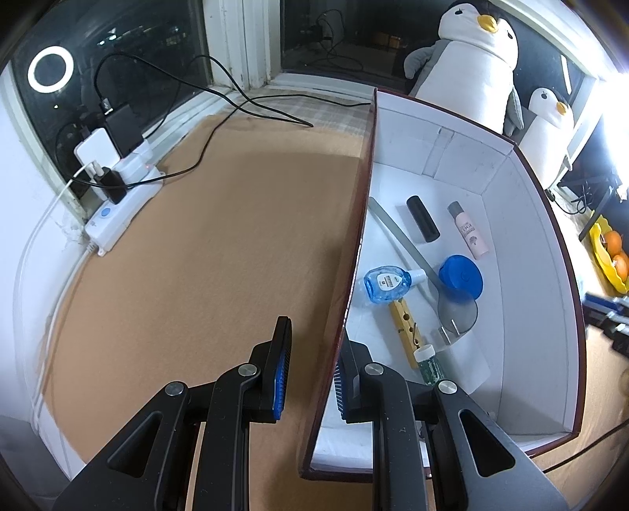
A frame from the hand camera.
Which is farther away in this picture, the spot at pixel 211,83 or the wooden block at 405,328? the spot at pixel 211,83
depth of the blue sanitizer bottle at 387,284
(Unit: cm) 18.7 cm
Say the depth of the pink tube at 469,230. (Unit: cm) 22.2 cm
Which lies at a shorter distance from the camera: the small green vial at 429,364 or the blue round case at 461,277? the small green vial
